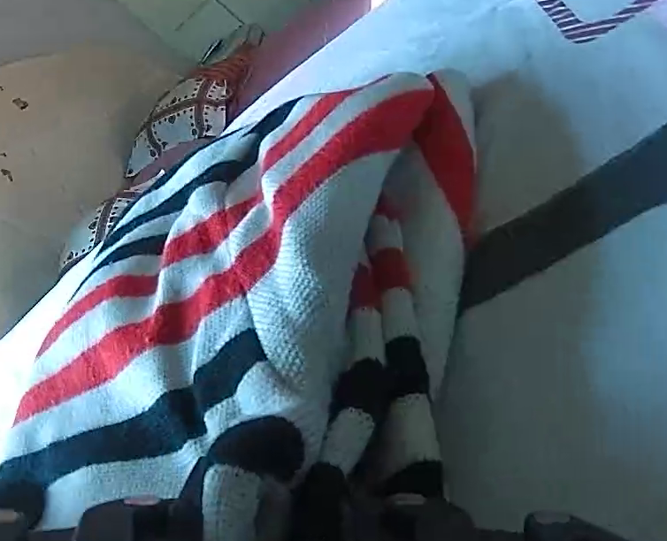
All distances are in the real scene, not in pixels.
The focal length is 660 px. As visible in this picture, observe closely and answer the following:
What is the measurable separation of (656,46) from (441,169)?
84 mm

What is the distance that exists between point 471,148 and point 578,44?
5.8 centimetres

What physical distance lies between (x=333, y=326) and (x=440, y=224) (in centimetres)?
7.3

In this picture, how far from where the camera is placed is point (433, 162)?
0.22 metres

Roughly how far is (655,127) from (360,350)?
0.11m

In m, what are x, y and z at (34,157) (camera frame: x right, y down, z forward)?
(-0.877, -0.348, 1.820)

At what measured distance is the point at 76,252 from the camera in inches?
56.80

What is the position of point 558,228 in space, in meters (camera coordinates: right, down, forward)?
(0.063, -0.012, 0.178)

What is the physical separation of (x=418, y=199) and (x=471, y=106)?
0.224 ft

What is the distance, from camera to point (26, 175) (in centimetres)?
175.9

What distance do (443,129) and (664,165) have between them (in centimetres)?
8.4

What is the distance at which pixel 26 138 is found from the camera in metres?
1.83

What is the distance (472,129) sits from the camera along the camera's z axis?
239mm

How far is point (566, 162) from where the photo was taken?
191 mm

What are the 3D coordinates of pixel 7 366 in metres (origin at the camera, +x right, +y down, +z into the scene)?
(-0.332, 0.094, 0.617)

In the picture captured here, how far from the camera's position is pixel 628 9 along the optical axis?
211 millimetres

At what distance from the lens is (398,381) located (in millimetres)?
143

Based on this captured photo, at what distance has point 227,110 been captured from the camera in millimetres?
1918
